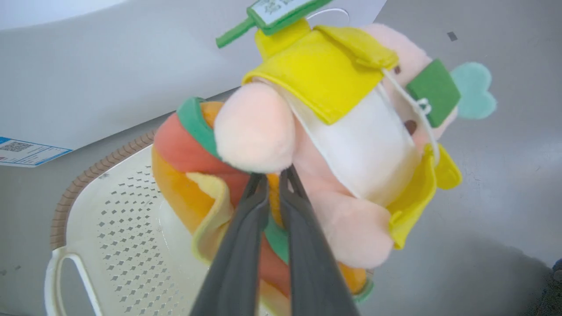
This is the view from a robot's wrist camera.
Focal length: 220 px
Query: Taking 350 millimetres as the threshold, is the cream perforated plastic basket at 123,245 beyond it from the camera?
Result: no
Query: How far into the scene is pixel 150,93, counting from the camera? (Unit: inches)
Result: 11.7 inches, roughly.
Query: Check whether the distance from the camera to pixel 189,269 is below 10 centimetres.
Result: no
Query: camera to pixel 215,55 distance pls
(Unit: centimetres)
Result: 27.0 centimetres, roughly.
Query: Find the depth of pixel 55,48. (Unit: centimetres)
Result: It's 17.8 centimetres away.
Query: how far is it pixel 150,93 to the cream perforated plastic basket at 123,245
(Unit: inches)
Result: The distance is about 7.9 inches.
